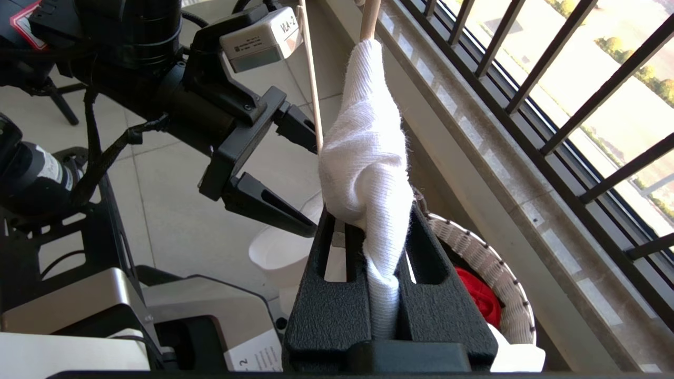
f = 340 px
Okay, how far behind the point at (196,51) does the point at (194,228) sit, in cm? Reply in plain English.
Depth difference is 75.5 cm.

Report the depth value at the point at (278,100). Give it in cm. Reply in plain English.
I'd say 30.6 cm.

Is it the point at (133,167) or the point at (472,272) that's closer to the camera? Reply in plain English.
Should be the point at (472,272).

how far away is the point at (167,302) from the point at (196,51)
Give it in cm. Reply in plain English.
57.5 cm or so.

How far back from the lens is the point at (167,302), in cm? Reply in plain English.
Approximately 65.7 cm.

how far away is the point at (215,129) from the camera in this shot
Give it in cm. Reply in plain English.
26.2 cm from the camera.

